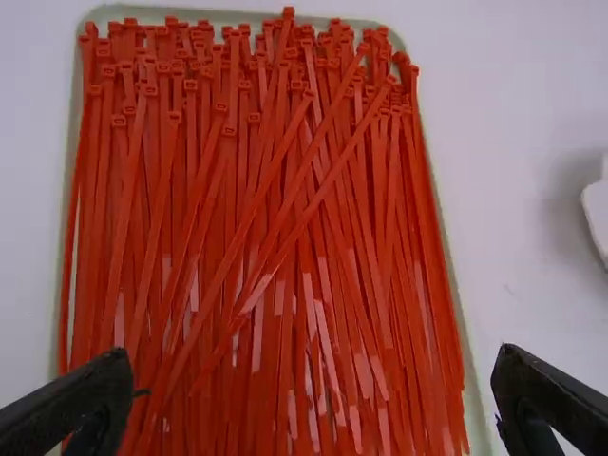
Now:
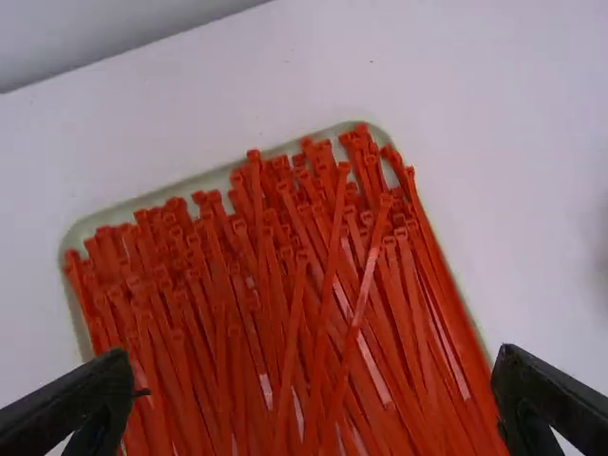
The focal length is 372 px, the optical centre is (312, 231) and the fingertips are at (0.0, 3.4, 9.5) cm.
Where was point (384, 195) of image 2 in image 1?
[388, 80]
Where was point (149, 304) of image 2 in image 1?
[156, 83]
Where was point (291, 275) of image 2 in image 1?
[293, 106]
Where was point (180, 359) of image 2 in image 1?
[170, 138]
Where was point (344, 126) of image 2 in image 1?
[369, 24]
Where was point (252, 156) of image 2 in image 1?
[288, 11]
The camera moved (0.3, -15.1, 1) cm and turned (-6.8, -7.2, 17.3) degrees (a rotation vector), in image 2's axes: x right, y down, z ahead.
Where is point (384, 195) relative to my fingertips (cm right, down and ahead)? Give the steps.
Same point in image 1: (388, 80)
Lens distortion: small
Without the rotation = (388, 80) rotated by (6.8, 7.2, -17.3) degrees = (383, -4)
Disparity in y = -4 - 195 = -199 px
Pixels from centre = -4 - 231 = -235 px
Depth = (focal length × move down - pixels from centre × move ahead) / disparity = (372 × (-15.1) - (-235) × 1) / (-199) = (-5617.2 - (-235)) / (-199) = -5382.2 / (-199) = 27.0 cm
Right of the camera = (x - centre x) × depth / focal length = (384 - 312) × 27.0 / 372 = 5.2 cm
Down from the camera = (y - centre y) × depth / focal length = (195 - 231) × 27.0 / 372 = -2.6 cm
From the fingertips = (right, down, depth) - fingertips = (5.2, -2.6, 27.0) - (0.0, 3.4, 9.5) = (5.2, -6.0, 17.5) cm
Between the fingers? no
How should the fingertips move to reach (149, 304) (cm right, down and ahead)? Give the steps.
Same point in image 1: (156, 83)
Lens distortion: small
Without the rotation = (156, 83) rotated by (6.8, 7.2, -17.3) degrees = (159, 86)
Disparity in y = 86 - 304 = -218 px
Pixels from centre = 86 - 231 = -145 px
Depth = (focal length × move down - pixels from centre × move ahead) / disparity = (372 × (-15.1) - (-145) × 1) / (-218) = (-5617.2 - (-145)) / (-218) = -5472.2 / (-218) = 25.1 cm
Right of the camera = (x - centre x) × depth / focal length = (149 - 312) × 25.1 / 372 = -11.0 cm
Down from the camera = (y - centre y) × depth / focal length = (304 - 231) × 25.1 / 372 = 4.9 cm
From the fingertips = (right, down, depth) - fingertips = (-11.0, 4.9, 25.1) - (0.0, 3.4, 9.5) = (-11.0, 1.5, 15.6) cm
Between the fingers? no
